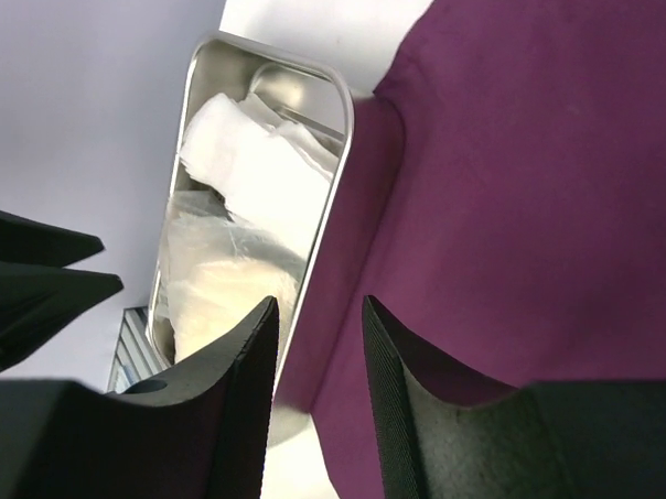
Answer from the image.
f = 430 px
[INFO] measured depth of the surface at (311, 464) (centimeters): 27.5
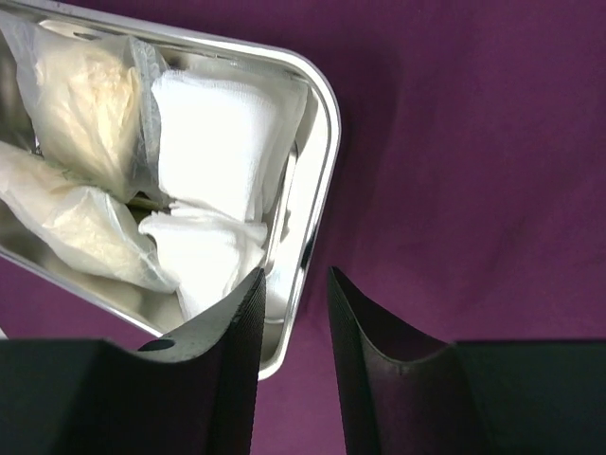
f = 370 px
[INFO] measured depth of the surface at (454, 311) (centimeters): 17.9
